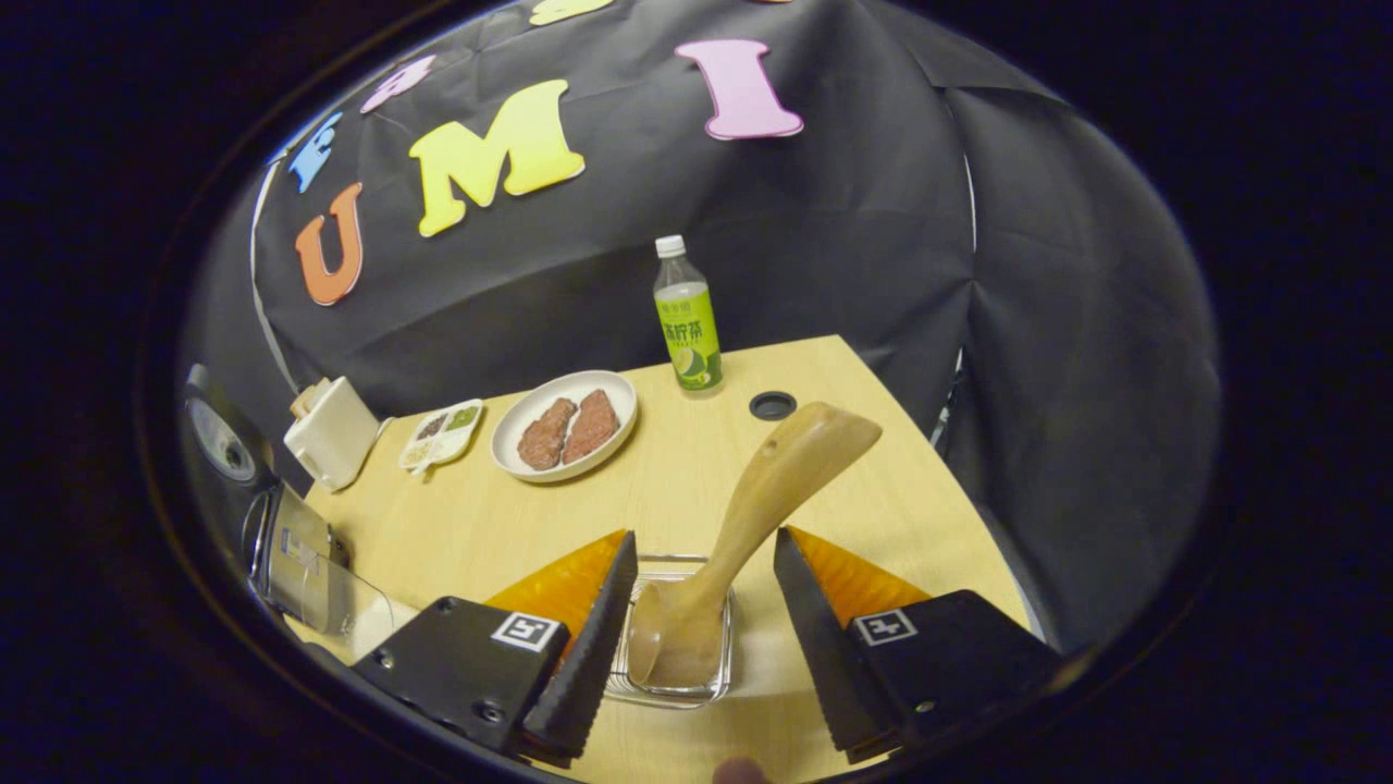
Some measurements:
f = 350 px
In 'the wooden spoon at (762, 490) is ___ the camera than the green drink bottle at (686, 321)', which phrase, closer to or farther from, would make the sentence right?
Closer to.
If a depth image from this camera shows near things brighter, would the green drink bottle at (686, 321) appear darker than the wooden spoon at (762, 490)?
Yes.
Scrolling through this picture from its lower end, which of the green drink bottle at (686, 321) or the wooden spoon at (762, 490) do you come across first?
The wooden spoon.
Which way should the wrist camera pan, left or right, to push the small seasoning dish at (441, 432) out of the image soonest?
Right.
